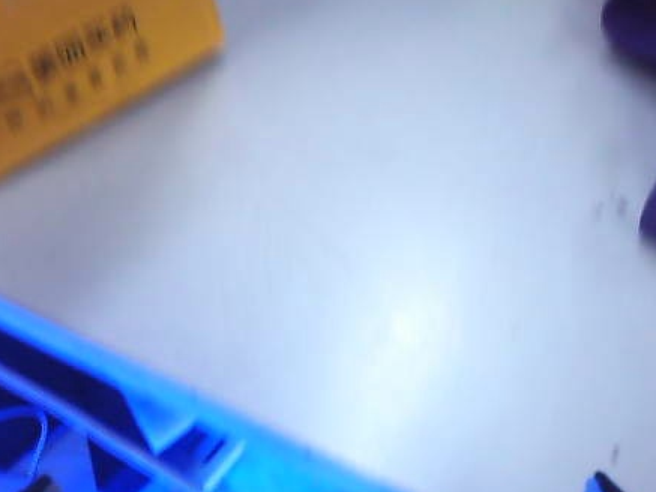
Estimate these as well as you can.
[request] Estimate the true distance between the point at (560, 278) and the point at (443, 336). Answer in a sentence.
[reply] I'd say 0.055 m.
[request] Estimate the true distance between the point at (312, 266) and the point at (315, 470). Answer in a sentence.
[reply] I'd say 0.082 m.
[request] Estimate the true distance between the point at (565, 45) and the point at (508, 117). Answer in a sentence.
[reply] I'd say 0.074 m.
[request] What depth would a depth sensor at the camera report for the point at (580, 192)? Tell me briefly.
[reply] Around 0.291 m.
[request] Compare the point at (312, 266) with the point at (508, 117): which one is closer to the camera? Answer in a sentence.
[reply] The point at (312, 266) is closer.
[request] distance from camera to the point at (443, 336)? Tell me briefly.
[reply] 0.247 m, roughly.
